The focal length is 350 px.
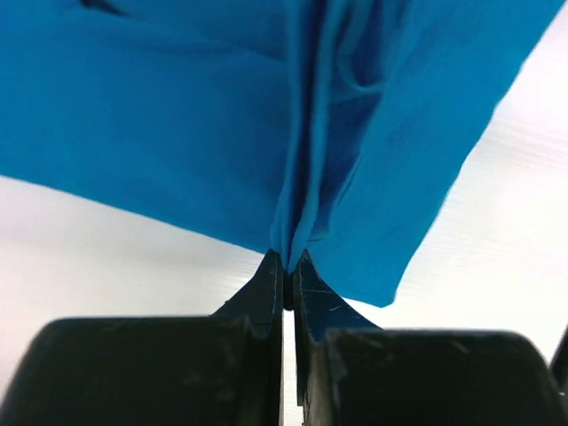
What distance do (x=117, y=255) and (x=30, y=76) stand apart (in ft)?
0.38

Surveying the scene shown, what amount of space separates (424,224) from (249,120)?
0.425ft

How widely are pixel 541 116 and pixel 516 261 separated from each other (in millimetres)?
97

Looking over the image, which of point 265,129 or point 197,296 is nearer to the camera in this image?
point 265,129

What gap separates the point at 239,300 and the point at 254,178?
0.13m

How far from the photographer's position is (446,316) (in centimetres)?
24.7

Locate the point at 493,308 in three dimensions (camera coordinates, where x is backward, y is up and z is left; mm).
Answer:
(-247, -68, -148)

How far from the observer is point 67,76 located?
19.5 centimetres

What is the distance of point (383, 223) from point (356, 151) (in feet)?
0.18

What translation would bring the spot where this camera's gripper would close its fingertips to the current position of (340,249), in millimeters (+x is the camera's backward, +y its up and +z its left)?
(-72, -4, -32)

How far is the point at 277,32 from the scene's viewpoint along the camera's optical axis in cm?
18.7

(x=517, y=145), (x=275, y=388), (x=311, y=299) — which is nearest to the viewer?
(x=275, y=388)

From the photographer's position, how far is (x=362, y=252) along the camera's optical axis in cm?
22.4

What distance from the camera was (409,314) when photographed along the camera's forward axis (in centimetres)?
24.6

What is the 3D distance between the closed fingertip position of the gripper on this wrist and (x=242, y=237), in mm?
81

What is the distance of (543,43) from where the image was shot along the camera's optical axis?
205 mm

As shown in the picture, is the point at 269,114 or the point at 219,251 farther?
the point at 219,251

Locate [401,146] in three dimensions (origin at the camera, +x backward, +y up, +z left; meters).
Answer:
(-0.200, 0.039, -0.065)

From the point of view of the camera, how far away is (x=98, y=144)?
0.20m

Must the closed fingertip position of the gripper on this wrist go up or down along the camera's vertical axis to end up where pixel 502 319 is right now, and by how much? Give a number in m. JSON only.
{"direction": "down", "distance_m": 0.058}

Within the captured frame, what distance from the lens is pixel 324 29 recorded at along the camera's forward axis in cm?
17.5

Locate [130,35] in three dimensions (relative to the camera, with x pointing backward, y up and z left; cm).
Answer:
(-18.7, 9.7, 8.6)

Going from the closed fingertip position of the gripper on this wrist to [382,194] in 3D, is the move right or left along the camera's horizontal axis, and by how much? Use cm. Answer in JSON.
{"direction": "right", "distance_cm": 5.6}

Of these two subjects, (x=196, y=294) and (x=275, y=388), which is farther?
(x=196, y=294)

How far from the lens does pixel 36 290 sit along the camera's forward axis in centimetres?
23.3

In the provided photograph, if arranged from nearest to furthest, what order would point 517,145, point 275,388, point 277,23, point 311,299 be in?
point 275,388
point 311,299
point 277,23
point 517,145

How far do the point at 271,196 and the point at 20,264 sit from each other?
0.17 meters
